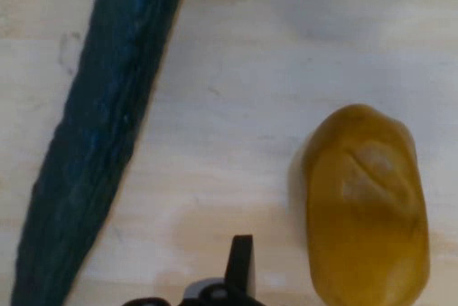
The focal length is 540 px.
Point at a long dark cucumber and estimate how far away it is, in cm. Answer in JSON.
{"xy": [95, 156], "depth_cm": 24.8}
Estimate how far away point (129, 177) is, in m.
0.282
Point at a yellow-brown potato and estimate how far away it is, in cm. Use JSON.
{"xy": [369, 210], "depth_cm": 22.0}
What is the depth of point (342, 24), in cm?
28.1
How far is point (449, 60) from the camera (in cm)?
27.5
